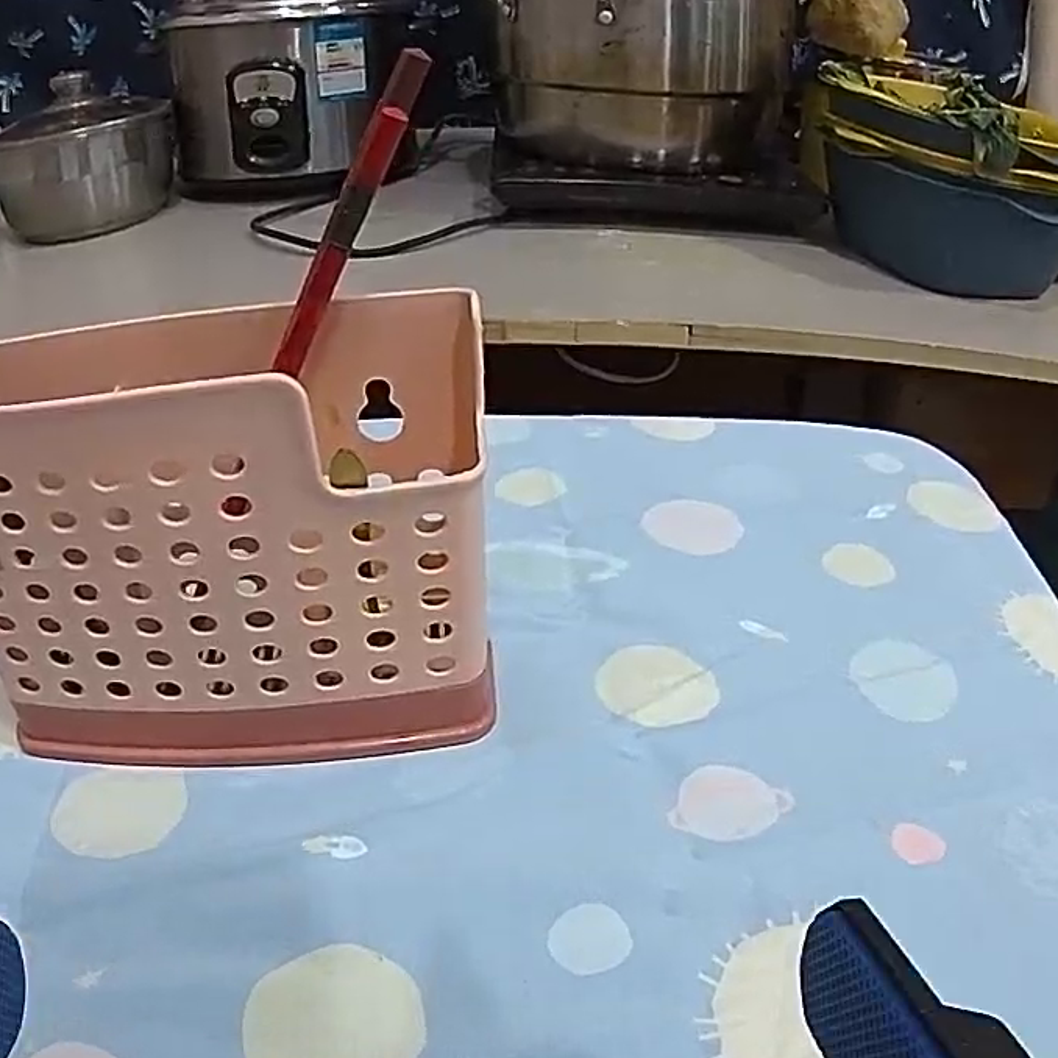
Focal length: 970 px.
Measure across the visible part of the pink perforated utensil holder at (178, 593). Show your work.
Actual span ~ 15.8 cm
Opposite edges: (183, 316), (228, 762)
Apparent span = sqrt((228 - 183)**2 + (762 - 316)**2) = 448 px
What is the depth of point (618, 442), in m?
0.508
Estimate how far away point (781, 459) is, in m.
0.486
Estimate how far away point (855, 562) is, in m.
0.412
